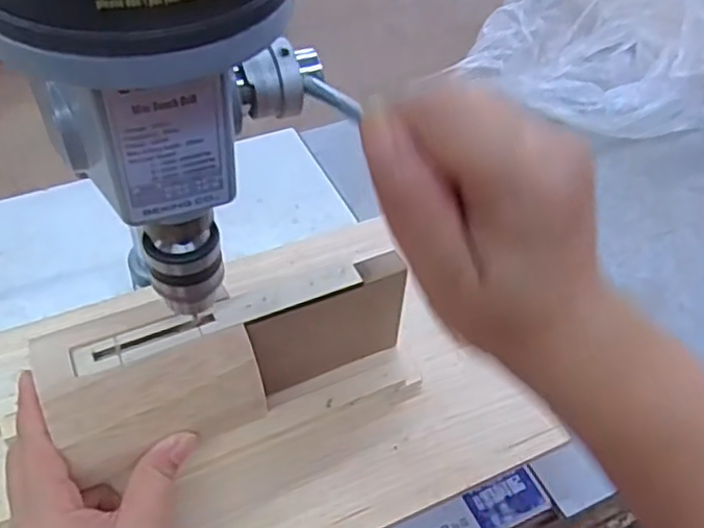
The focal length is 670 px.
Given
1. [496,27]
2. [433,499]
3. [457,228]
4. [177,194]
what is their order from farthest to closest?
[496,27] > [433,499] > [177,194] > [457,228]

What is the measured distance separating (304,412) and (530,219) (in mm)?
227

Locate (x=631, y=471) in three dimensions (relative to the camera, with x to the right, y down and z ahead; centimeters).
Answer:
(9.9, 7.3, 23.8)

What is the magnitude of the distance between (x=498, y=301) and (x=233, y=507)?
223 mm

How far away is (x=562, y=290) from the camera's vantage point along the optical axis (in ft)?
0.69

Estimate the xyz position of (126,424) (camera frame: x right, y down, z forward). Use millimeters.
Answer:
(-107, 76, 315)

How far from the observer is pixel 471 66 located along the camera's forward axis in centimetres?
56.6

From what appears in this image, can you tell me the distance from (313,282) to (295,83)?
122 mm

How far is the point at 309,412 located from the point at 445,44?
1.675 feet

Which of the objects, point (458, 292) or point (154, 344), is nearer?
point (458, 292)

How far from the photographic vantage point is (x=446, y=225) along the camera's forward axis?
0.20 m

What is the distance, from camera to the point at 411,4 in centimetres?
79.2

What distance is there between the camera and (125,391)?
31.0 cm

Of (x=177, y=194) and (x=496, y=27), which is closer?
(x=177, y=194)

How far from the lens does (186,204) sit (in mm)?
253

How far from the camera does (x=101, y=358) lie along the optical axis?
320 millimetres

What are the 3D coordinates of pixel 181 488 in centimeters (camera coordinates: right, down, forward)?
(-9.1, 12.0, 35.6)

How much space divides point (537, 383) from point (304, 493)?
182 millimetres

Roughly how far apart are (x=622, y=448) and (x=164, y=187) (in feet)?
0.61

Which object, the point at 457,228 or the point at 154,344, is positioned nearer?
the point at 457,228

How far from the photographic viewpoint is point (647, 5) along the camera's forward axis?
2.187 feet

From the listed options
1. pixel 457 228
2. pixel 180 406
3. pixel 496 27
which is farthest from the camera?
pixel 496 27

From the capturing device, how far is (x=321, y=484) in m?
0.37
